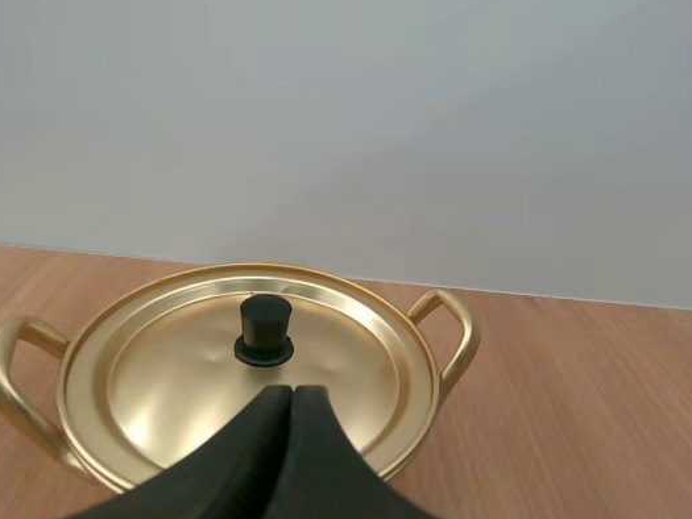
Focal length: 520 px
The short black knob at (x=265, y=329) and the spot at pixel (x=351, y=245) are 0.23 metres apart.
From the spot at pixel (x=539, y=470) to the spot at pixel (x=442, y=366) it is 0.09 metres.
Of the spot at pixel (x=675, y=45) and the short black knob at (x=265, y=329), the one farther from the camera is the spot at pixel (x=675, y=45).
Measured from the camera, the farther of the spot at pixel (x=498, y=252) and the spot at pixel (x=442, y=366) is the spot at pixel (x=498, y=252).
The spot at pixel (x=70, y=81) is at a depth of 0.37 metres.
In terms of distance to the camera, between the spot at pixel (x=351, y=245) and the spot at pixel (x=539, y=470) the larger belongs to the spot at pixel (x=351, y=245).
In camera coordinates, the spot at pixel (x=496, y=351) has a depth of 0.38 metres.
